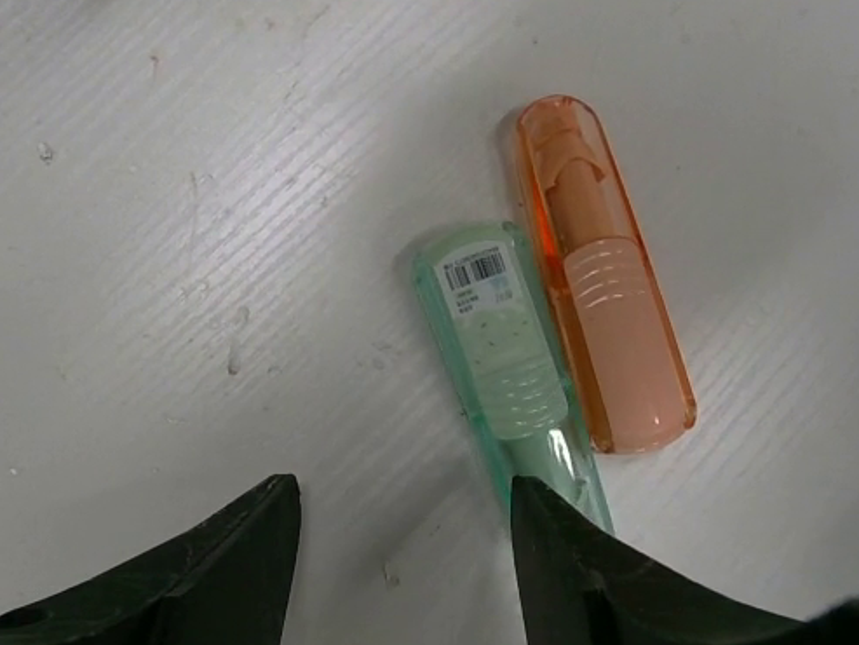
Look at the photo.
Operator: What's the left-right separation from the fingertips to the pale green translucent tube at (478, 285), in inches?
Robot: Right by 0.7in
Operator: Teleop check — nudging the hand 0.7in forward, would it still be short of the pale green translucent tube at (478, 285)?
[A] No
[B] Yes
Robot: B
